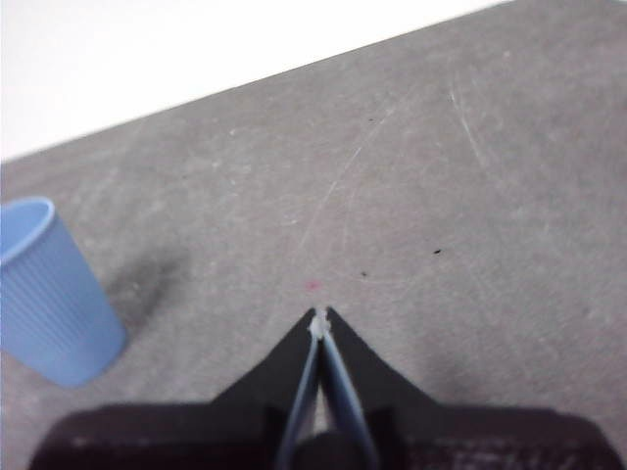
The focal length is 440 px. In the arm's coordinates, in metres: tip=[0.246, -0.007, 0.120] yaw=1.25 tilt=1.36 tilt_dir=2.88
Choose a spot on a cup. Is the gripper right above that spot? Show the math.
Cup: at (44, 295)
Spot straight below the gripper: below the picture
Gap right in the picture ≈ -0.170 m
Gap up in the picture ≈ 0.094 m
Picture right, in the arm's axes = (cos(yaw), sin(yaw)) = (cos(1.25), sin(1.25)) = (0.315, 0.949)
Picture up, in the arm's axes = (-sin(yaw), cos(yaw)) = (-0.949, 0.315)
Move = gap right × picture right + gap up × picture up = -0.170 × (0.315, 0.949) + 0.094 × (-0.949, 0.315) = (-0.143, -0.132) m
Target = tip + move = (0.246, -0.007) + (-0.143, -0.132) = (0.103, -0.139) m
Length of the move = √((-0.143)² + (-0.132)²) = 0.195 m
Lined up (within 0.02 m)? 0.195 ≥ 0.02, so no
